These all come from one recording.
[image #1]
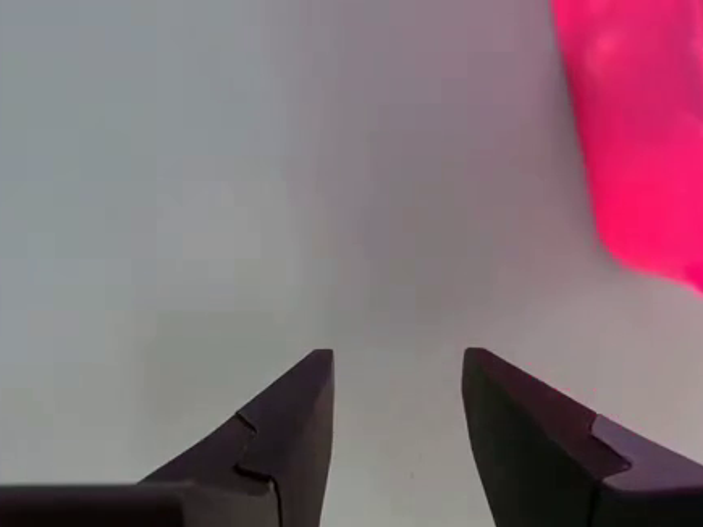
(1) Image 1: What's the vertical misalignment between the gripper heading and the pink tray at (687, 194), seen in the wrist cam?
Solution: Up 3.3cm
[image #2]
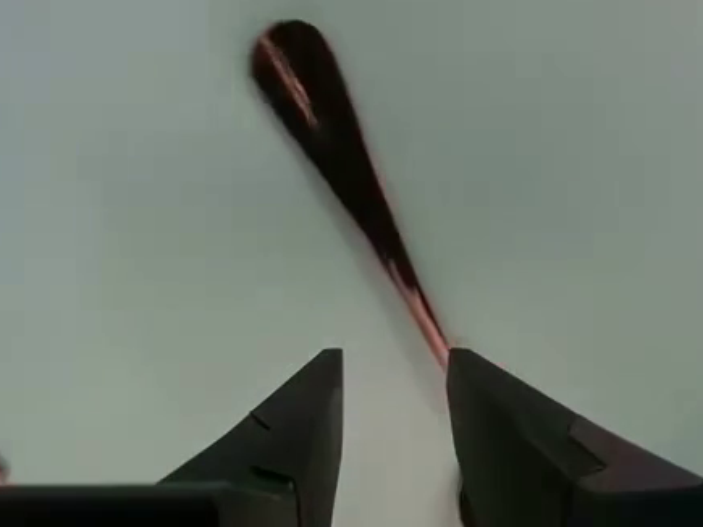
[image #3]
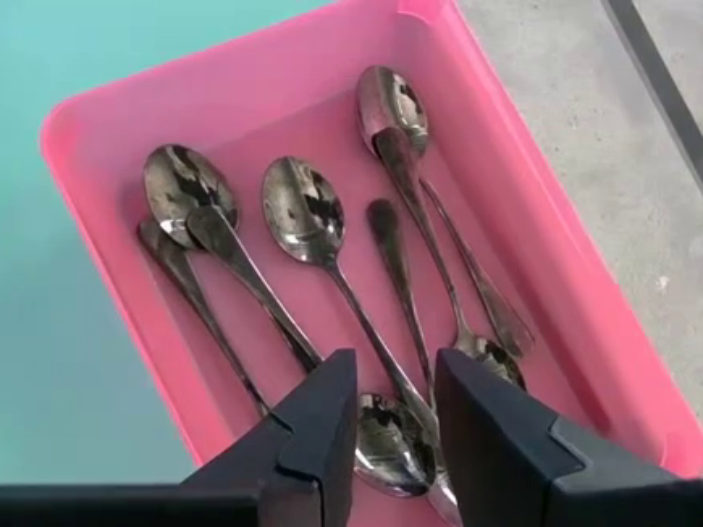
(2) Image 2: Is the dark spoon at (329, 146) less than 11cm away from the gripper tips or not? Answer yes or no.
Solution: Yes
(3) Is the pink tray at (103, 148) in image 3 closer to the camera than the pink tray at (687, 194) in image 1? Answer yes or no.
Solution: No
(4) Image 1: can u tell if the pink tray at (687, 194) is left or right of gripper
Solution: Right
